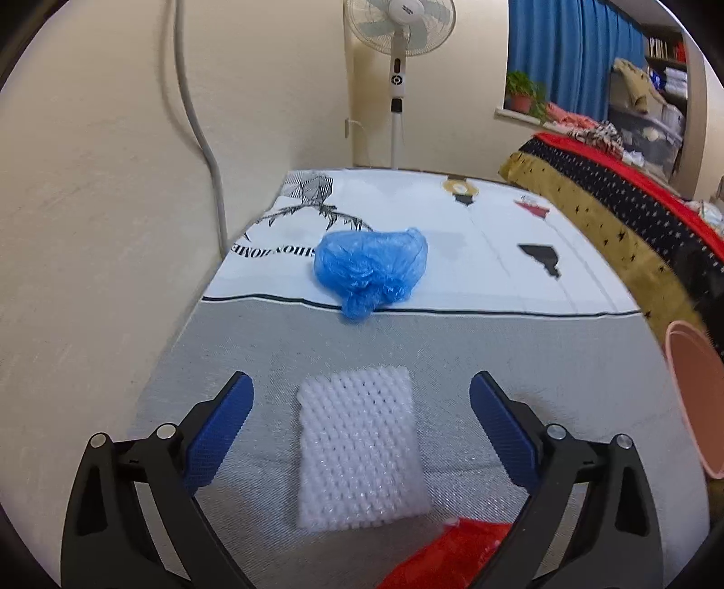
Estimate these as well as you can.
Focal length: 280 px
Compute the depth of the spot at (179, 164) in camera coordinates.
6.8 inches
whether the spot at (543, 103) is farther from the viewer than the spot at (237, 400)
Write 1 for yes and 0 for no.
1
What is the direct line distance between the spot at (543, 103) and the spot at (286, 111)?
73.1 inches
What depth would a depth sensor at the camera report for the spot at (534, 263)?
10.6 inches
What distance separates the spot at (304, 272) from the spot at (179, 164)?
5.9 inches
Need to know the nearer one: the spot at (286, 111) or the spot at (304, 272).
the spot at (304, 272)
Depth to the spot at (210, 189), please.
8.9 inches
